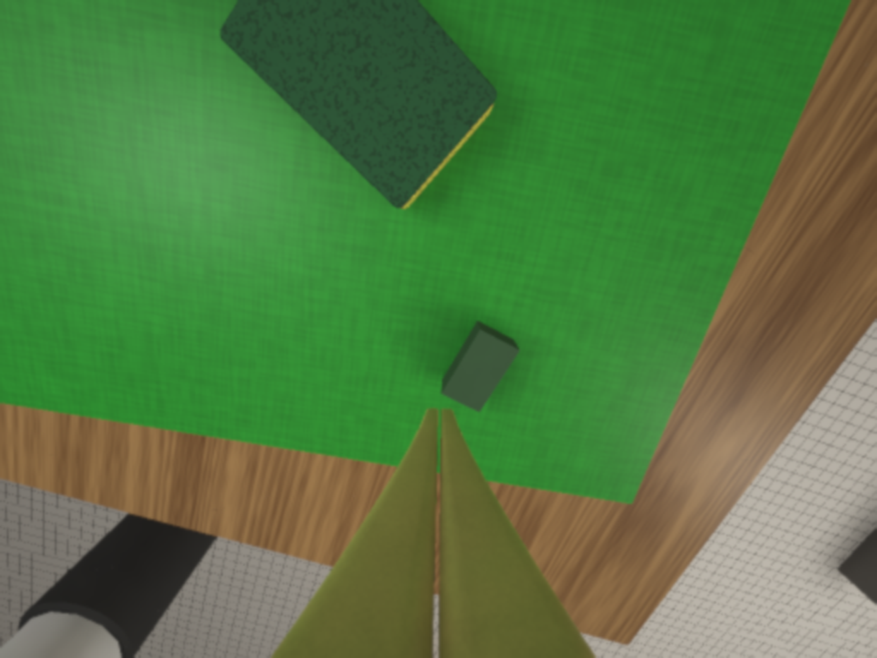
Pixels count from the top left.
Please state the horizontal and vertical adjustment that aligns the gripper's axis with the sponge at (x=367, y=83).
left: 3.3 centimetres; up: 11.7 centimetres
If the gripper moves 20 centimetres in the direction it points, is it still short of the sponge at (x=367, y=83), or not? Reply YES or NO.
NO
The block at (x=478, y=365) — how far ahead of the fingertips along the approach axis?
approx. 8.5 centimetres
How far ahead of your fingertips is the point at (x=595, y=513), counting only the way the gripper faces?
approx. 10.0 centimetres
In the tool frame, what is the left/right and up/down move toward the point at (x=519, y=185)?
right: 4.3 centimetres; up: 7.6 centimetres
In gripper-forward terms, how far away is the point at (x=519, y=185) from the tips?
approx. 10.6 centimetres
